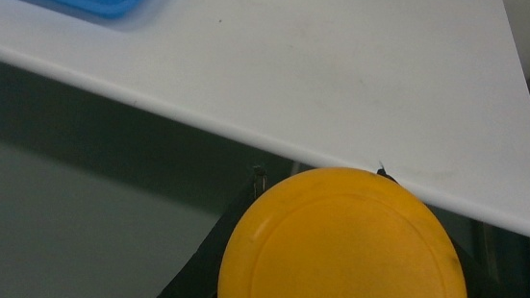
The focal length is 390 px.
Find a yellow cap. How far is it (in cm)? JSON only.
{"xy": [338, 243], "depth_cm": 6.5}
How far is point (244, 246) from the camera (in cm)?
6.6
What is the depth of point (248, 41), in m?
0.495
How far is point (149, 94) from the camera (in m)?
0.409
